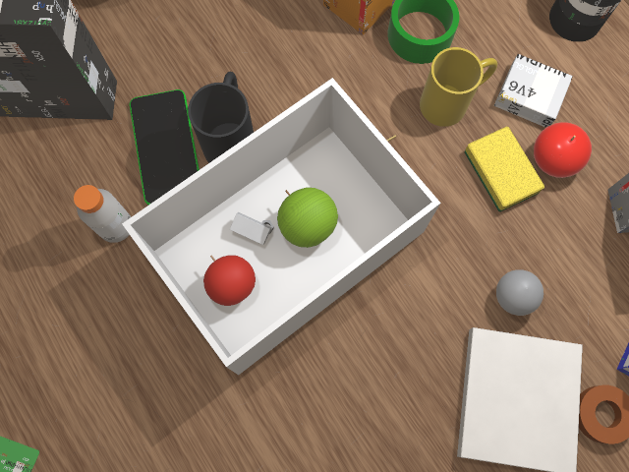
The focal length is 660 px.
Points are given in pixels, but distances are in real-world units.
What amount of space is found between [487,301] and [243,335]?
0.31 meters

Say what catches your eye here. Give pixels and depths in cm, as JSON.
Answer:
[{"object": "block", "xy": [251, 228], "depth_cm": 84.5}]

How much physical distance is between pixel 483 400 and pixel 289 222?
315mm

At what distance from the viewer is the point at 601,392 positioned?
2.614 feet

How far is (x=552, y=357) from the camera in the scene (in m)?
0.81

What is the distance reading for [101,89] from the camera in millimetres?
864

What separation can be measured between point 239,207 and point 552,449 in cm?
48.7

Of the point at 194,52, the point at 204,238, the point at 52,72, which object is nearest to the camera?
the point at 52,72

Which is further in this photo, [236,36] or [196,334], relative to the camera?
[236,36]

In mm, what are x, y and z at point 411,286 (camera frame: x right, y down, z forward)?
(124, 65, 851)

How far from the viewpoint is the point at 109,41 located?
0.95m

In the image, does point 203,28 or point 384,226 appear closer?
point 384,226

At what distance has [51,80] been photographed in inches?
31.89

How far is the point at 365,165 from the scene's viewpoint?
881 millimetres

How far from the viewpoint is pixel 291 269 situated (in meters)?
0.85

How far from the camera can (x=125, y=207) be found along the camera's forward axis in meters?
0.88

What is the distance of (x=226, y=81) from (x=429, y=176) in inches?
11.61

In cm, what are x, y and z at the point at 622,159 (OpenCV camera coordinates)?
(42.1, -10.4, 89.9)
